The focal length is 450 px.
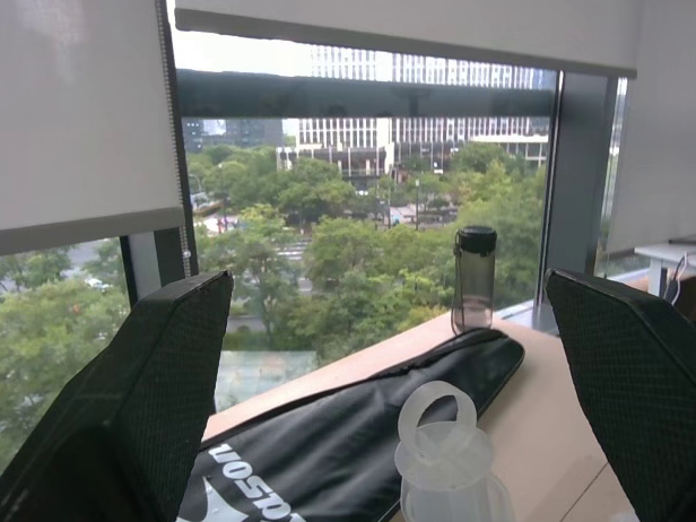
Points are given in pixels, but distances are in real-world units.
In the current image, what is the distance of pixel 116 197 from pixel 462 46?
0.612 m

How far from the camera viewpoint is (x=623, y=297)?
0.250ft

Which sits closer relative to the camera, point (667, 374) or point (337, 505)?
point (667, 374)

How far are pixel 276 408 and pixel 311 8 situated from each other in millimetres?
524

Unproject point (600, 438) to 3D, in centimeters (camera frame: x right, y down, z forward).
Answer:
(4.8, 3.4, 8.5)

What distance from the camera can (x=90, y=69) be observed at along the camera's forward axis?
0.512m

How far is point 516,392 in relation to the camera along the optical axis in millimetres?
592

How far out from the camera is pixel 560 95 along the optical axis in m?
1.131

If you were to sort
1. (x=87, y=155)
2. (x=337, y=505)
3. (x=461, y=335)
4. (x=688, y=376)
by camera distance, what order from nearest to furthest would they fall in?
(x=688, y=376), (x=337, y=505), (x=87, y=155), (x=461, y=335)

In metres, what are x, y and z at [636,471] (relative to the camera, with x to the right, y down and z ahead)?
(0.047, 0.034, 0.073)

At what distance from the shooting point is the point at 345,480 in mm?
415

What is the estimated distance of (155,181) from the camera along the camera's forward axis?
58.2 cm

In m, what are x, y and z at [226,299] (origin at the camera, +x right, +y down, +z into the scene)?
(-0.026, 0.009, 0.100)

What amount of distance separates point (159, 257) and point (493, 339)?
0.519 meters

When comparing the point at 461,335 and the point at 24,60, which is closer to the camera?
the point at 24,60

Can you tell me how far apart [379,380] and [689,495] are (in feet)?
1.701

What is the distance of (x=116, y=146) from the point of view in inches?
21.46

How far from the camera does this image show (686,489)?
63mm

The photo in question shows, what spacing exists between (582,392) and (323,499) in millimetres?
358

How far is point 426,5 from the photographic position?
0.730 m

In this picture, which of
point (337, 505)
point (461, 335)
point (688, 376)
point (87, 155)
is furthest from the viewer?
point (461, 335)

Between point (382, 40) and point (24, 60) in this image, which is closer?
point (24, 60)

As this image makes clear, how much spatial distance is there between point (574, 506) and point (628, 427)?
435 millimetres
